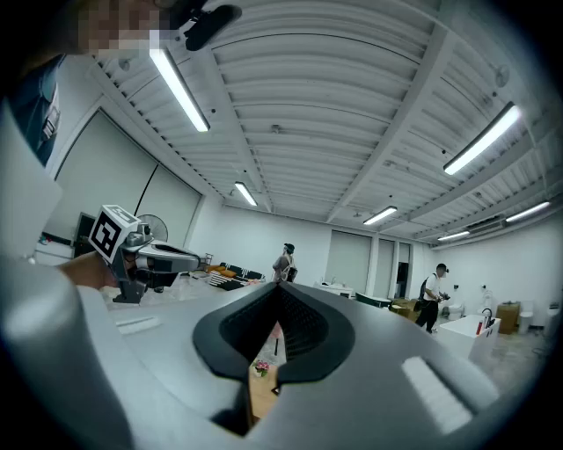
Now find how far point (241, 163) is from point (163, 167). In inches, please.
about 76.7 in

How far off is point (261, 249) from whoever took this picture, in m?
about 4.299 m

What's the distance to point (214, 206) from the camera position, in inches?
about 170.7 in

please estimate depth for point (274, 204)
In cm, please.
about 418.3 cm

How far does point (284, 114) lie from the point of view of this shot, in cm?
about 133.0 cm

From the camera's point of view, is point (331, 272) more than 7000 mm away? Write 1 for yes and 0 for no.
0

